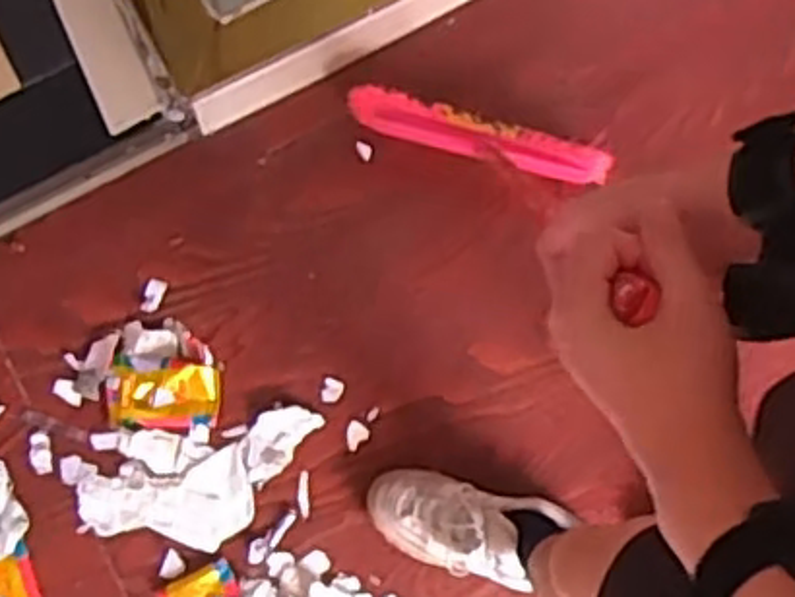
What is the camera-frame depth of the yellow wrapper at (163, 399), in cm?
131.7
